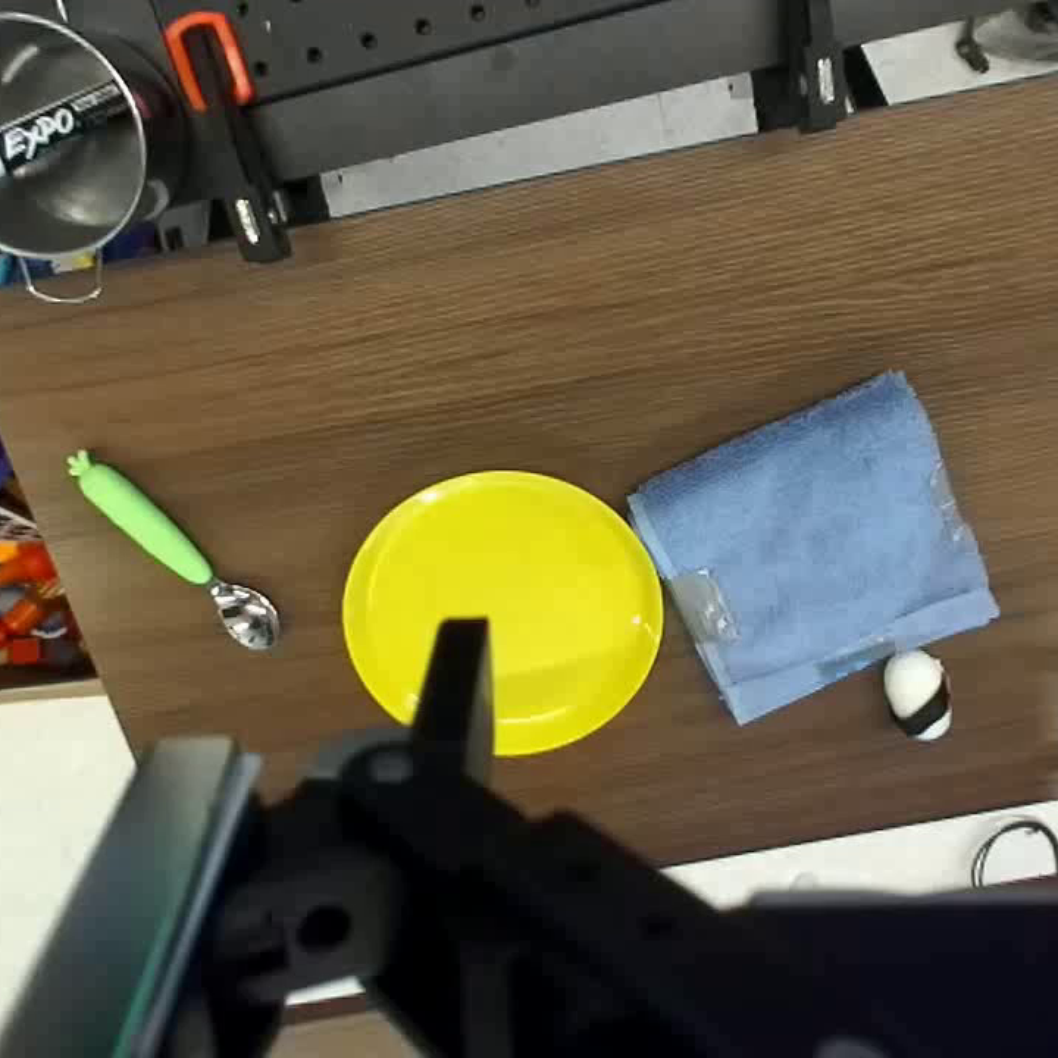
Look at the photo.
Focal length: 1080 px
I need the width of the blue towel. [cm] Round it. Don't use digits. Seventeen centimetres
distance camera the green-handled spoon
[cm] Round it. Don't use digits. Sixty-three centimetres
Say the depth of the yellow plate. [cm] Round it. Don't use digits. Sixty-three centimetres
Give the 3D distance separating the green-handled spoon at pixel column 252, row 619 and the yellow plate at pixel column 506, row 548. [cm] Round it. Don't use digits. Fifteen centimetres
